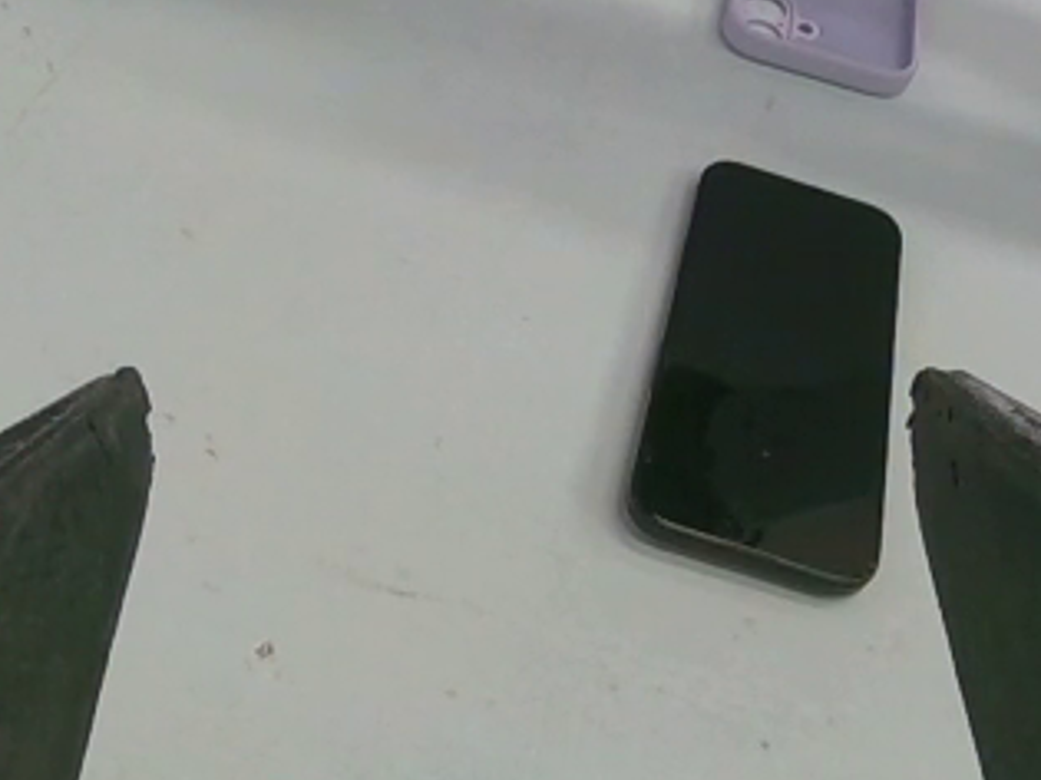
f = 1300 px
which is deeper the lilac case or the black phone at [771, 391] The lilac case
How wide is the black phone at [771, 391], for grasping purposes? 0.07m
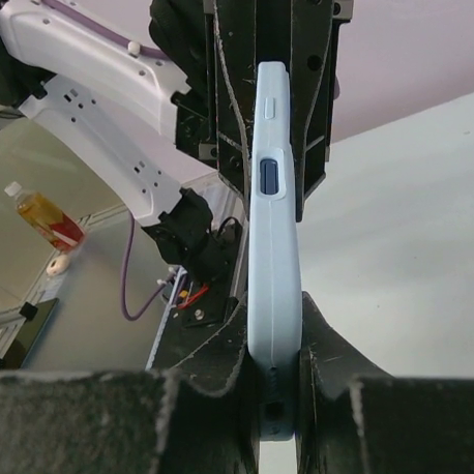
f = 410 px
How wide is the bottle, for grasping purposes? 0.06m
